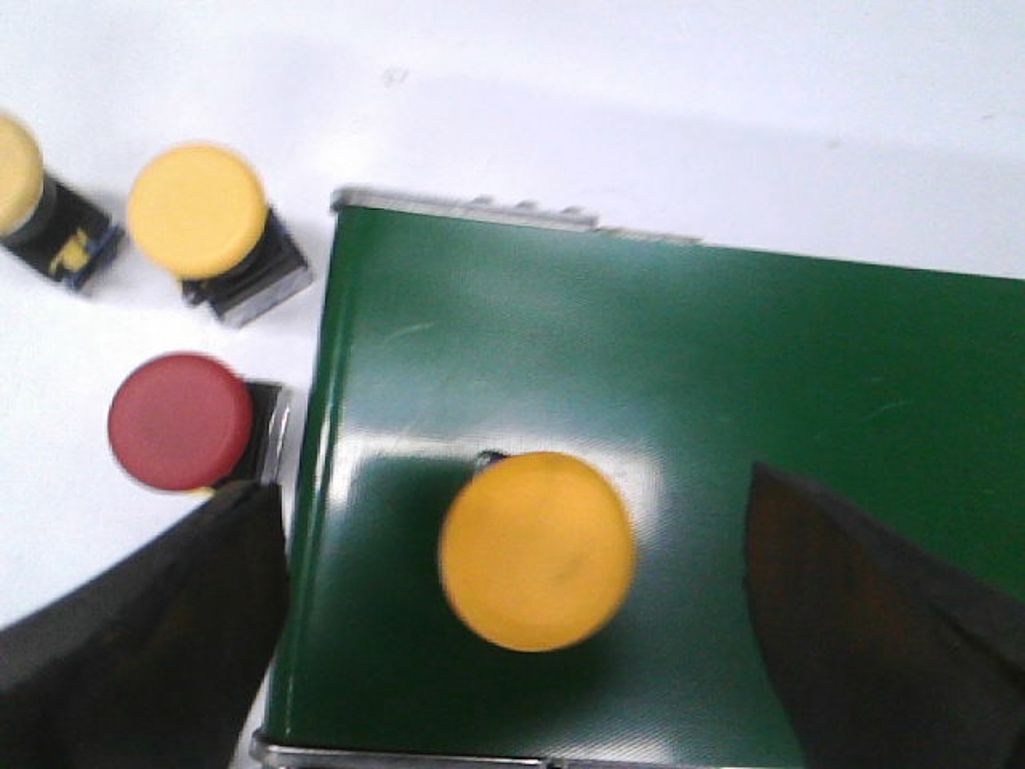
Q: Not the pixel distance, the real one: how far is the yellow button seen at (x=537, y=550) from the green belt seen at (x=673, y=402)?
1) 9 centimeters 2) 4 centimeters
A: 1
